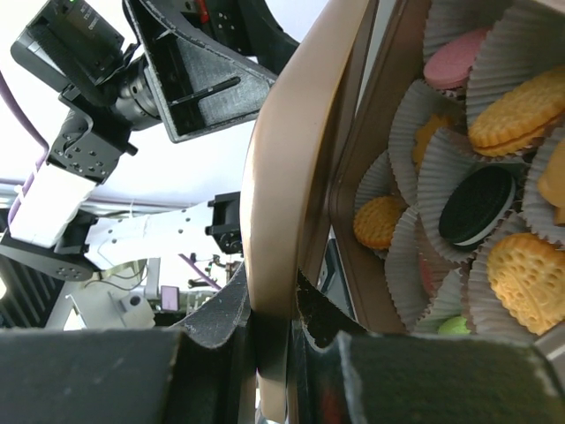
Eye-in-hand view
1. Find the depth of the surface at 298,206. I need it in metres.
0.078 metres
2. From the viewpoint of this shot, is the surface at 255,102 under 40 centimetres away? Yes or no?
yes
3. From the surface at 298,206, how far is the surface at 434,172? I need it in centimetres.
15.4 centimetres
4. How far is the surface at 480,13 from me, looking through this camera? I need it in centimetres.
18.8 centimetres
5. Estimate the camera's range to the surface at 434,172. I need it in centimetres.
20.3 centimetres
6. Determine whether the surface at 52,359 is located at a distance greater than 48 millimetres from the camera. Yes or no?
no
